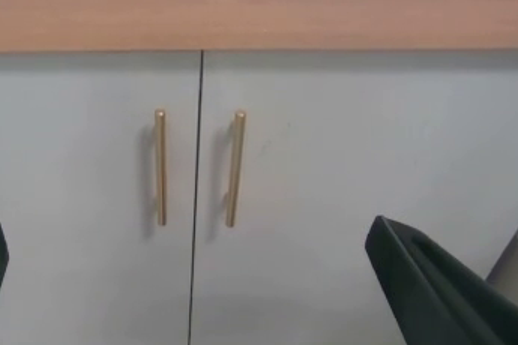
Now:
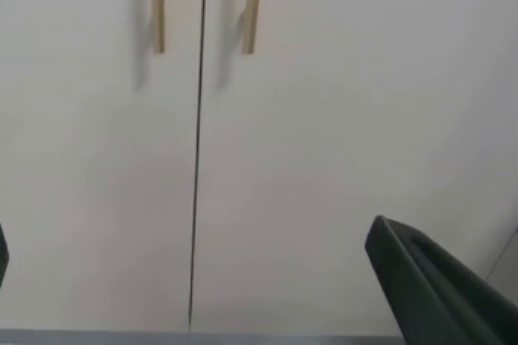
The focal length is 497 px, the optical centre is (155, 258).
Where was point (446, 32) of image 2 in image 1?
[384, 207]
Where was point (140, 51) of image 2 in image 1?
[146, 216]
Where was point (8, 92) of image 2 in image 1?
[41, 238]
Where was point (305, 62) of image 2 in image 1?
[276, 224]
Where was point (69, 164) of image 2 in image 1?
[88, 284]
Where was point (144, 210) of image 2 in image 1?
[149, 315]
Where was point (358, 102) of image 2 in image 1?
[318, 249]
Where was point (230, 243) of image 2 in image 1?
[219, 338]
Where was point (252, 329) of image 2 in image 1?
out of view
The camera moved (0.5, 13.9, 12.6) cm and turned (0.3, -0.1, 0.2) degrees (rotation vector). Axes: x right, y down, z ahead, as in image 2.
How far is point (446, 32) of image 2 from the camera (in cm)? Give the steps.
In image 1: (384, 207)
Lens distortion: small
Without the rotation = (384, 207) rotated by (-0.3, 0.1, -0.2) degrees = (385, 209)
Disparity in y = 209 - 32 = 177 px
Pixels from centre = 209 - 258 = -49 px
Depth = (focal length * move down - pixels from centre * move ahead) / disparity = (497 * 13.9 - (-49) * 12.6) / 177 = (6908.3 - (-617.4)) / 177 = 7525.7 / 177 = 42.5 cm
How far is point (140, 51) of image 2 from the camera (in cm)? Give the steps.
In image 1: (146, 216)
Lens distortion: small
Without the rotation = (146, 216) rotated by (-0.3, 0.1, -0.2) degrees = (147, 219)
Disparity in y = 219 - 51 = 168 px
Pixels from centre = 219 - 258 = -39 px
Depth = (focal length * move down - pixels from centre * move ahead) / disparity = (497 * 13.9 - (-39) * 12.6) / 168 = (6908.3 - (-491.4)) / 168 = 7399.7 / 168 = 44.0 cm
